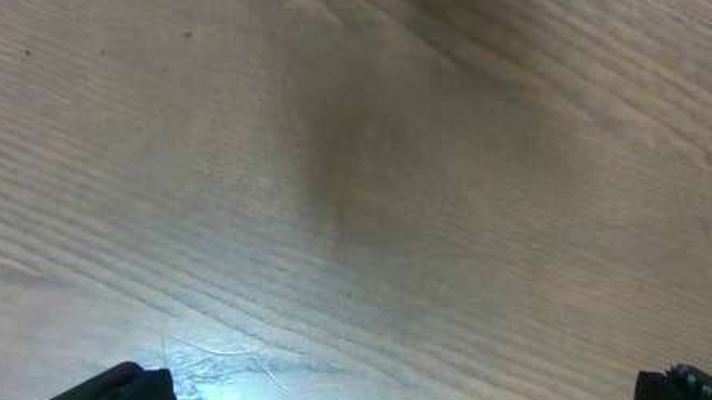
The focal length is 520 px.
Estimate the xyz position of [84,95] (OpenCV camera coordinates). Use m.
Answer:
(-0.142, -0.055, 0.289)

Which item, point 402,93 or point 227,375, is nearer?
point 227,375

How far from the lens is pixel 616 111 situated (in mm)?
310

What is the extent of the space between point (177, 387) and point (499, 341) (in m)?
0.176

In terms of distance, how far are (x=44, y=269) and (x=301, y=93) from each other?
16.0 centimetres

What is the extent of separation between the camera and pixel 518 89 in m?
0.307

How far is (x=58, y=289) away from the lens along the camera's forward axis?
27.9 centimetres

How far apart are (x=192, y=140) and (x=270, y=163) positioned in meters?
0.043

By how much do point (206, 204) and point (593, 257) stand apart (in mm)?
225

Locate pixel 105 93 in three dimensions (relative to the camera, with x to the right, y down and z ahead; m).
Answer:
(-0.131, -0.056, 0.290)

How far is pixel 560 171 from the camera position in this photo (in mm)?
304

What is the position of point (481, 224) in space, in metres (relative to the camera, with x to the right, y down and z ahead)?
(0.073, 0.014, 0.298)

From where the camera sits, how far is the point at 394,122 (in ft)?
0.984

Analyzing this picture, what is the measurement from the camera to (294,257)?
0.289m

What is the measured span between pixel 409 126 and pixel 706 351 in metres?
0.231

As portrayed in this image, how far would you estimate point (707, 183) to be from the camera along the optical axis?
31.0 cm

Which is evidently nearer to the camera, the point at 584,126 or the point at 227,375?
the point at 227,375

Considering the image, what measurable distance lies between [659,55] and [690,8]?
40 millimetres

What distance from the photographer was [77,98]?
0.288 metres

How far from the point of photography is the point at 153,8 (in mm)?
296
